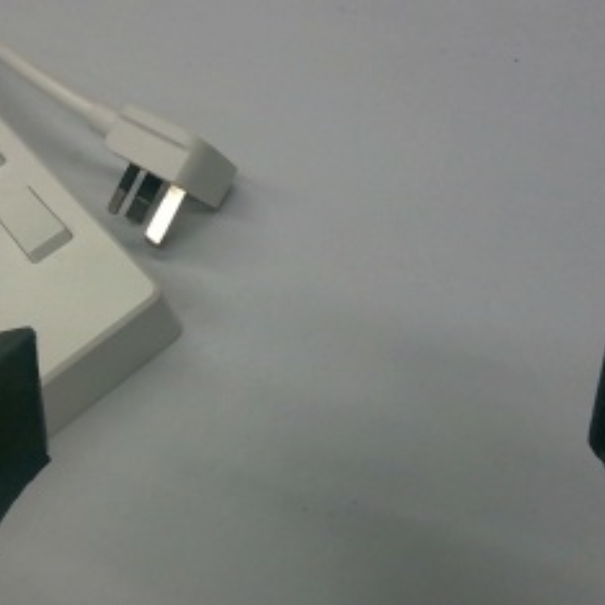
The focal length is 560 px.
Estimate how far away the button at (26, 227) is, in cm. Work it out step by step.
True size ≈ 1.4 cm
Endpoints: (13, 239), (49, 209)
Apparent size = √((49 - 13)² + (239 - 209)²) = 47 px
Depth = focal length × true size / apparent size = 560 × 1.4 / 47 = 16.7 cm
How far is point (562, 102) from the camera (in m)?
0.208
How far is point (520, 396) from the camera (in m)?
0.155
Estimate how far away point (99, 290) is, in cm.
15.6
